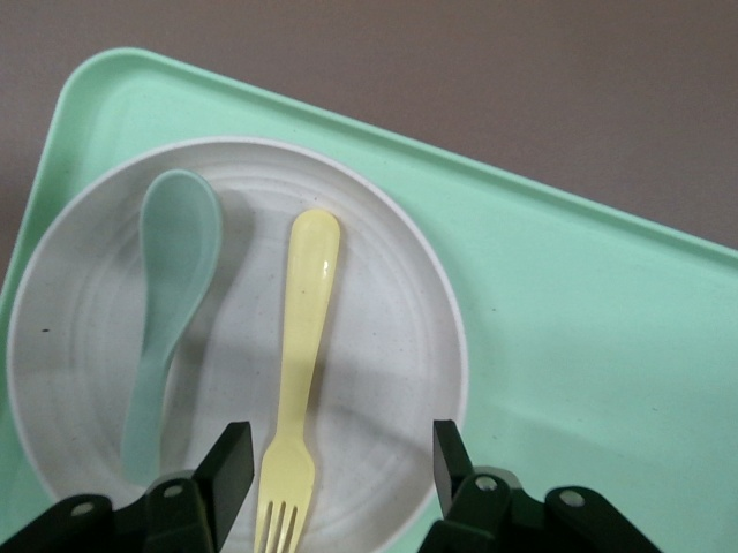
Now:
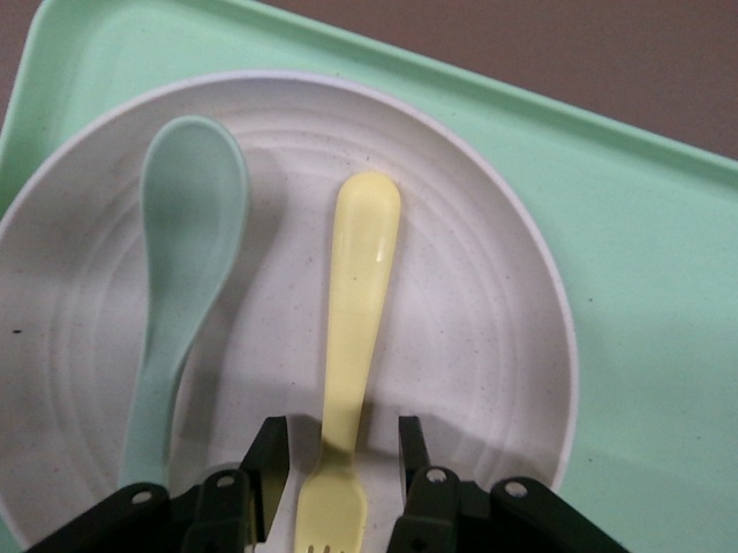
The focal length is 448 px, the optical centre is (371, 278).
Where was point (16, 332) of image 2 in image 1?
[44, 331]
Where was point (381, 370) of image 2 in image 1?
[327, 363]
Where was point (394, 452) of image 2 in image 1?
[337, 428]
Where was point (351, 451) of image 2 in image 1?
[301, 426]
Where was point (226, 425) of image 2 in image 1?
[206, 405]
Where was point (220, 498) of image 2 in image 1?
on the gripper
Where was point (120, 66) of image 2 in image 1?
[126, 123]
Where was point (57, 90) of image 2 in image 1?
[77, 143]
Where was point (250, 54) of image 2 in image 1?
[227, 115]
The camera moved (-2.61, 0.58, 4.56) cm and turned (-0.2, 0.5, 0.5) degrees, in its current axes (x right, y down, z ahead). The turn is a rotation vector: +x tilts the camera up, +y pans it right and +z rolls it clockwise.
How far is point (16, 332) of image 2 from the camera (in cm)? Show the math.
Same point in image 1: (44, 331)
Lens distortion: small
With the camera's turn undone = (44, 331) rotated by (0.2, -0.5, -0.5) degrees = (39, 333)
Parallax in x = 39 - 16 = 23 px
Pixels from centre = 39 - 371 = -332 px
Depth = (focal length × move right - pixels from centre × move ahead) / parallax = (448 × (-2.61) - (-332) × 4.56) / 23 = (-1169.28 - (-1513.92)) / 23 = 344.64 / 23 = 15.0 cm
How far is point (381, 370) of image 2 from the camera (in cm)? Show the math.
Same point in image 1: (327, 363)
Lens distortion: small
With the camera's turn undone = (327, 363) rotated by (0.2, -0.5, -0.5) degrees = (324, 362)
Parallax in x = 324 - 381 = -57 px
Pixels from centre = 324 - 371 = -47 px
Depth = (focal length × move right - pixels from centre × move ahead) / parallax = (448 × (-2.61) - (-47) × 4.56) / (-57) = (-1169.28 - (-214.32)) / (-57) = -954.96 / (-57) = 16.8 cm
